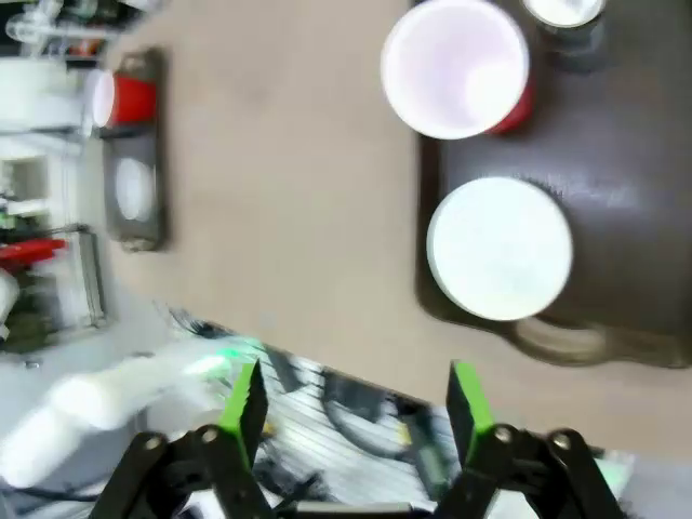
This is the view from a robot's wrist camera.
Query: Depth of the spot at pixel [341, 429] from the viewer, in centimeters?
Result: 72.3
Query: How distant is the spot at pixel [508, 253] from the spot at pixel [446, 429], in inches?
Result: 16.0
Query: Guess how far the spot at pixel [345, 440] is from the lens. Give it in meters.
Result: 0.729
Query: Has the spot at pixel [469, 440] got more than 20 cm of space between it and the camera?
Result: No
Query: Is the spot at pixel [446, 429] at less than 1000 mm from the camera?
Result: Yes
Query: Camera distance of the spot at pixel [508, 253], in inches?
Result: 11.2
